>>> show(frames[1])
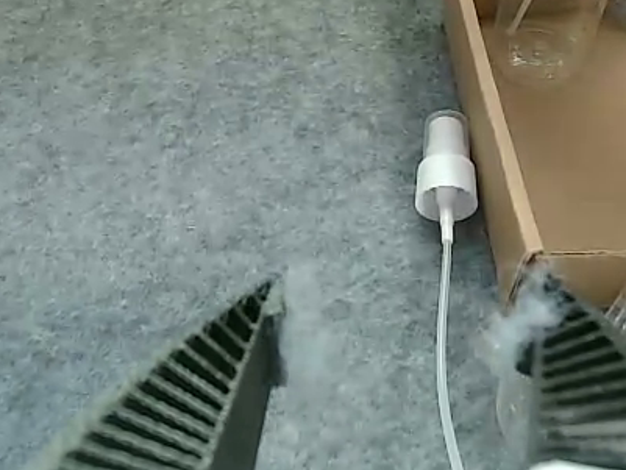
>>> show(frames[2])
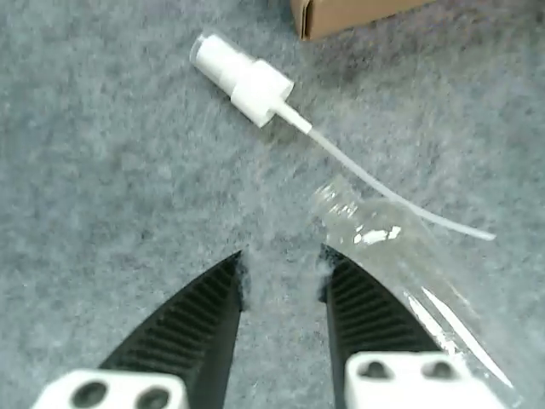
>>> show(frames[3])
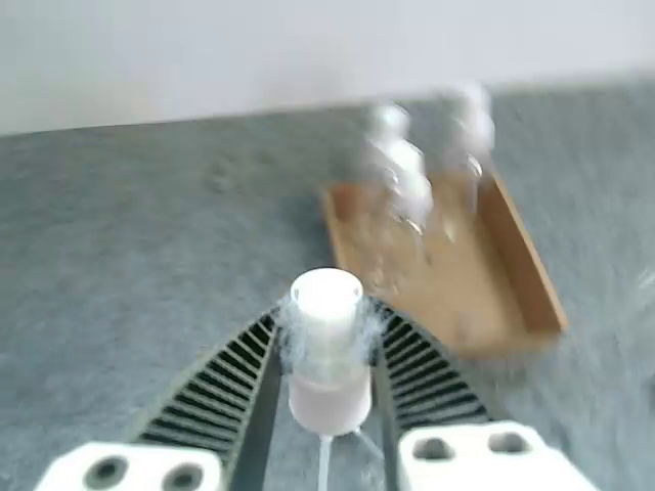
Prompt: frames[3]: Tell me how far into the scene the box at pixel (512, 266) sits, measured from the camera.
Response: Maybe 38.2 cm.

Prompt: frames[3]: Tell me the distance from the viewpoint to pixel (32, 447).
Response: It's roughly 32.1 cm from the lens.

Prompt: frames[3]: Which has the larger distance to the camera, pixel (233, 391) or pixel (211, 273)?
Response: pixel (211, 273)

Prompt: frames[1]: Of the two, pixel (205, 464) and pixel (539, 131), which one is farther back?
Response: Pixel (539, 131) is more distant.

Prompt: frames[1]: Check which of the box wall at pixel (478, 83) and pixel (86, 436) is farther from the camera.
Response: The box wall at pixel (478, 83) is the more distant one.

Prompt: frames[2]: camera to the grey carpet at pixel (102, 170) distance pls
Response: Roughly 17.6 cm from the viewpoint.

